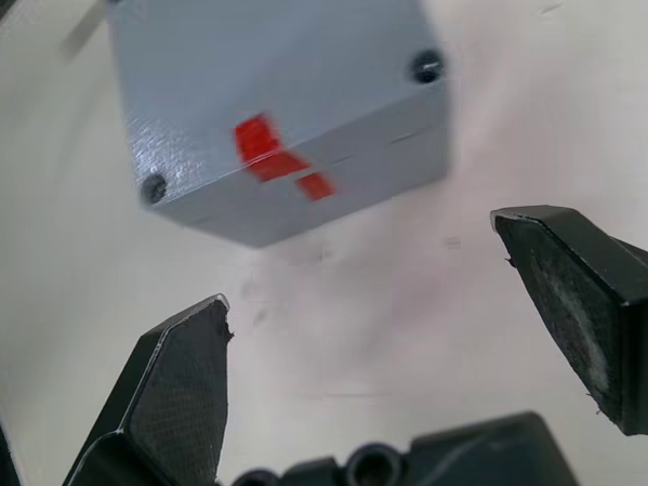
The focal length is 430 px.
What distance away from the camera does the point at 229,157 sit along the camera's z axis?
99 mm

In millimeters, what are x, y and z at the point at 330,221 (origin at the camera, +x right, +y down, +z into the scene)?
(2, -7, 142)

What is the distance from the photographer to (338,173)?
111 mm

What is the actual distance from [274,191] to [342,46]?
3.9cm

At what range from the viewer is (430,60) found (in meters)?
0.087

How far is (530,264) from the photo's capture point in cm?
9.0

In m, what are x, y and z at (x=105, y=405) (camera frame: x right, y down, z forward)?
(-0.035, 0.026, 0.068)

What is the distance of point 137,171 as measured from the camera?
0.362 ft

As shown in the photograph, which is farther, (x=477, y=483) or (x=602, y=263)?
(x=602, y=263)

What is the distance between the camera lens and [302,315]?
0.139 metres

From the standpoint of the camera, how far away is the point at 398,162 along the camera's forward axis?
0.113 m

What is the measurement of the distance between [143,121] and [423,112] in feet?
0.239

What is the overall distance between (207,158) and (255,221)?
31mm

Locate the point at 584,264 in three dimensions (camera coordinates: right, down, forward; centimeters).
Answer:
(4.2, 0.3, 6.8)

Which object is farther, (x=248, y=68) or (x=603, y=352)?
(x=248, y=68)

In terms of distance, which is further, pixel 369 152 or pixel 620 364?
pixel 369 152

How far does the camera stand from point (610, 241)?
7.2 centimetres

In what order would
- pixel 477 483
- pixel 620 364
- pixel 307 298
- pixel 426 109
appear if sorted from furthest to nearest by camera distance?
1. pixel 307 298
2. pixel 426 109
3. pixel 620 364
4. pixel 477 483

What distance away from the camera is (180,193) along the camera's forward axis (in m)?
0.102

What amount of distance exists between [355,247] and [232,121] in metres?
0.057

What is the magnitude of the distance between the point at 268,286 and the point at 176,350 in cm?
6.5

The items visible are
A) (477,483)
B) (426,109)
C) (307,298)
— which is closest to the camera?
(477,483)

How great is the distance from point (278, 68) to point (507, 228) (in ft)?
0.211
